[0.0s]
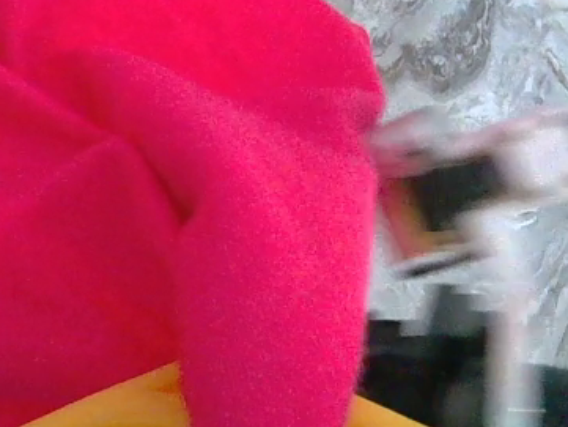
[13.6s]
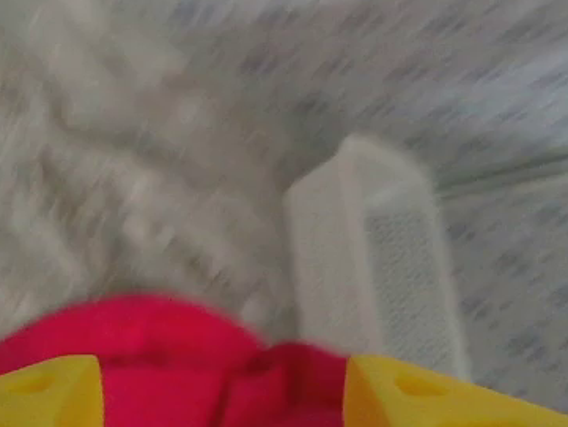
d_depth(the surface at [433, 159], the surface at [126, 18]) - 14.6 in
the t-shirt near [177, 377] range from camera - 19.8 in
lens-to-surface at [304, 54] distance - 26.8 in
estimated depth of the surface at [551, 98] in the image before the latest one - 19.9 in
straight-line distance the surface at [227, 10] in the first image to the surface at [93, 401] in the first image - 7.6 in
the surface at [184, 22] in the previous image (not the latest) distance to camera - 9.1 in
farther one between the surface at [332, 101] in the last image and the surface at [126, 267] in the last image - The surface at [332, 101] in the last image
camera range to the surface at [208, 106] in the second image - 25.8 in
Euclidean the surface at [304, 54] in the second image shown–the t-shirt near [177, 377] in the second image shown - 14.6 in
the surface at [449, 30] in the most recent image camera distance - 25.7 in
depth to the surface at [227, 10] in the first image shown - 9.3 in
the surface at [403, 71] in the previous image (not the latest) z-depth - 15.2 in
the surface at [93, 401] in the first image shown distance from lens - 2.9 in
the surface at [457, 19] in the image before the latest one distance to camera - 16.6 in
